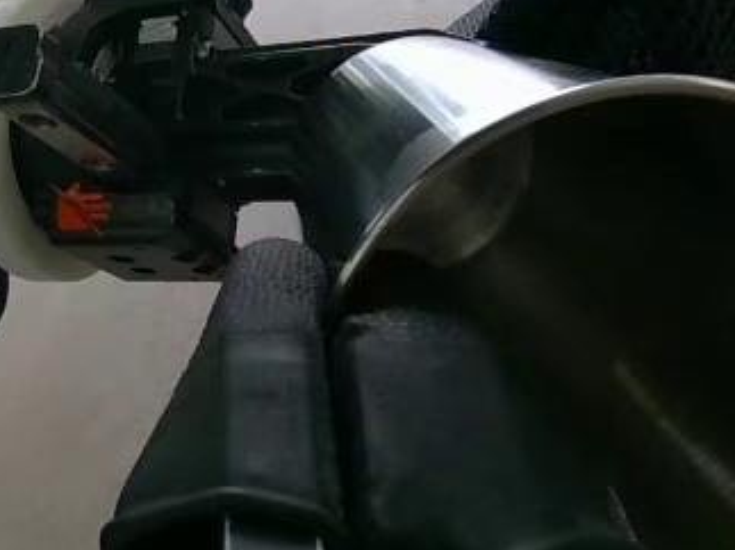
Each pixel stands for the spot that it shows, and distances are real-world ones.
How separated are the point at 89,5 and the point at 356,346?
13.0cm

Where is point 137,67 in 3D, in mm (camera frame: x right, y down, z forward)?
(-45, -41, 170)

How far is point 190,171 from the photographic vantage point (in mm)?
173

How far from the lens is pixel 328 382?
0.070 metres

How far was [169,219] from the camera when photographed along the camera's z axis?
0.168m

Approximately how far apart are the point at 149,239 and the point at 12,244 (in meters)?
0.030

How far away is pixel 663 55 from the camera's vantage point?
19.5cm

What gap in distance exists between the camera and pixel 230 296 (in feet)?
0.267

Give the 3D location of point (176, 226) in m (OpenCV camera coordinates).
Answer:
(-0.036, -0.009, 0.169)

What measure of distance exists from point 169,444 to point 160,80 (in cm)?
11.8

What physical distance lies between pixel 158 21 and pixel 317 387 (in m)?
0.124

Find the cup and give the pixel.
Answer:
(610, 298)

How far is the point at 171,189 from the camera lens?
6.66 inches

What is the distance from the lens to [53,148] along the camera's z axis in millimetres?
170

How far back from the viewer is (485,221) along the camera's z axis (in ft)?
0.515
